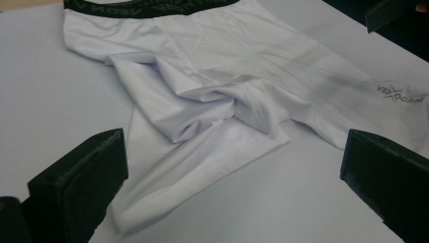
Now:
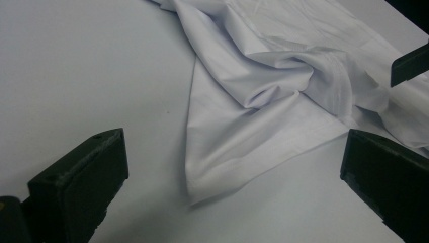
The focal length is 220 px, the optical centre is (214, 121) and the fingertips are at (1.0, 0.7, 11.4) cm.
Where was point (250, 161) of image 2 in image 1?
[178, 189]
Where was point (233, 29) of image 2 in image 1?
[164, 73]
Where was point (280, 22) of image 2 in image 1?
[218, 54]
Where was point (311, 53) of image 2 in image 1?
[228, 85]
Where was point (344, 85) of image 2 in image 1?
[263, 108]
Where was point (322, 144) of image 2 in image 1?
[251, 161]
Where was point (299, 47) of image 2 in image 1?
[228, 77]
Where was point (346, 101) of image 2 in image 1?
[269, 121]
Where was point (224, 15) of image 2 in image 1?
[157, 62]
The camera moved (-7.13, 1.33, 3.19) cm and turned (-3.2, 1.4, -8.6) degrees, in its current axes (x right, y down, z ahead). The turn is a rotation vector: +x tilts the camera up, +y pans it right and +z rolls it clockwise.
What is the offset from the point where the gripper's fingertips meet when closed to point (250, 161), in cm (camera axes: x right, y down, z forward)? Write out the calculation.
In image 1: (178, 189)
Lens distortion: small
Corrected for the turn = (178, 189) rotated by (3.2, -1.4, 8.6) degrees = (164, 170)
Disparity in x = 164 - 250 = -86 px
Pixels from centre = 164 - 214 = -50 px
Depth = (focal length · move right - pixels from centre · move ahead) / disparity = (220 · (-7.13) - (-50) · 3.19) / (-86) = (-1568.6 - (-159.5)) / (-86) = -1409.1 / (-86) = 16.4 cm
Right of the camera = (x - centre x) · depth / focal length = (250 - 214) · 16.4 / 220 = 2.7 cm
Down from the camera = (y - centre y) · depth / focal length = (161 - 121) · 16.4 / 220 = 3.0 cm
From the fingertips = (right, down, depth) - fingertips = (2.7, 3.0, 16.4) - (1.0, 0.7, 11.4) = (1.7, 2.3, 5.0) cm
Is that point where the fingertips would close? no
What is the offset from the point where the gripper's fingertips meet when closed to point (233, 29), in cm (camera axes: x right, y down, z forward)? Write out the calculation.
In image 1: (164, 73)
Lens distortion: small
Corrected for the turn = (164, 73) rotated by (3.2, -1.4, 8.6) degrees = (166, 52)
Disparity in x = 166 - 233 = -67 px
Pixels from centre = 166 - 214 = -48 px
Depth = (focal length · move right - pixels from centre · move ahead) / disparity = (220 · (-7.13) - (-48) · 3.19) / (-67) = (-1568.6 - (-153.12)) / (-67) = -1415.48 / (-67) = 21.1 cm
Right of the camera = (x - centre x) · depth / focal length = (233 - 214) · 21.1 / 220 = 1.8 cm
Down from the camera = (y - centre y) · depth / focal length = (29 - 121) · 21.1 / 220 = -8.8 cm
From the fingertips = (right, down, depth) - fingertips = (1.8, -8.8, 21.1) - (1.0, 0.7, 11.4) = (0.8, -9.5, 9.7) cm
Is that point where the fingertips would close? no
